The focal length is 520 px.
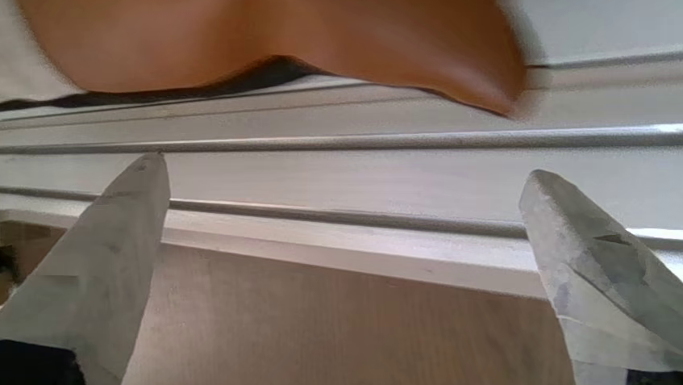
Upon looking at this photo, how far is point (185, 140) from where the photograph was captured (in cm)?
37.8

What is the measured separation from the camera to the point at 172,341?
0.530 m

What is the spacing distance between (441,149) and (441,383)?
0.611 feet

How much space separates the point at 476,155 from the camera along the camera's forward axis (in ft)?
0.895

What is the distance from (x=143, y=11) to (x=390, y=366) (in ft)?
0.985

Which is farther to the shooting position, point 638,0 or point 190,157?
point 190,157

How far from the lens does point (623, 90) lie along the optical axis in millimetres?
236

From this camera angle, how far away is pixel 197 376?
51.7 cm

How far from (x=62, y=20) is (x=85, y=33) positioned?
0.043 ft

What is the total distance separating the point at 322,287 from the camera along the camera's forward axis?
420 millimetres

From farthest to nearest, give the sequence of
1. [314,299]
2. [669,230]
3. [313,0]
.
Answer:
1. [314,299]
2. [669,230]
3. [313,0]

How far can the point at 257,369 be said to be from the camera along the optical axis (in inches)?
18.52

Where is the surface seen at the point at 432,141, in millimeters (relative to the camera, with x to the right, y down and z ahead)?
(48, -27, 283)

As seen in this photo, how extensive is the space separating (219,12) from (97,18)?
0.068 m

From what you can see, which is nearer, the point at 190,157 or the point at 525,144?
the point at 525,144

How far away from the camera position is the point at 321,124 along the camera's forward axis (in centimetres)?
31.6

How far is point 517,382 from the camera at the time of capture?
34.7 centimetres

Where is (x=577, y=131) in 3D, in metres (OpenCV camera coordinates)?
(0.107, -0.027, 0.247)

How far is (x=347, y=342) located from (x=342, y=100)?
20.5 centimetres

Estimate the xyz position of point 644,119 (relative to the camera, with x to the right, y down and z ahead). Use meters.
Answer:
(0.129, -0.031, 0.234)

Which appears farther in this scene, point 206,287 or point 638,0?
point 206,287

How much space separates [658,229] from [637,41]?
0.080 metres

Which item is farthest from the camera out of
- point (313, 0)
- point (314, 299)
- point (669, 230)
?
point (314, 299)
